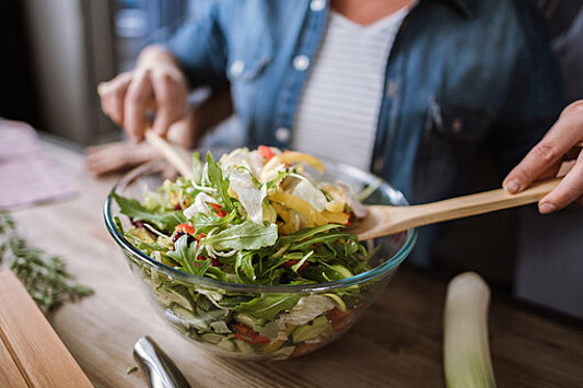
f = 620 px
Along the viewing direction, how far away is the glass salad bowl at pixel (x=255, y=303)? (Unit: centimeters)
Roughly 44.6 cm.
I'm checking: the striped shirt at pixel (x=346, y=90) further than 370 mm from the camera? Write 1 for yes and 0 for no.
1
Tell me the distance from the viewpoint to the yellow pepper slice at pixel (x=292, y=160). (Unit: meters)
Roughly 0.549 m.
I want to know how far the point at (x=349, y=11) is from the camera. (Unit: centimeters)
I'd estimate 83.7 cm.
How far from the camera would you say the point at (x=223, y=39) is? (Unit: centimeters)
Close to 96.0 cm.
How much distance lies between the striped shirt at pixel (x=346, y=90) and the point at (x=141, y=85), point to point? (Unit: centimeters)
Around 27.6 cm.
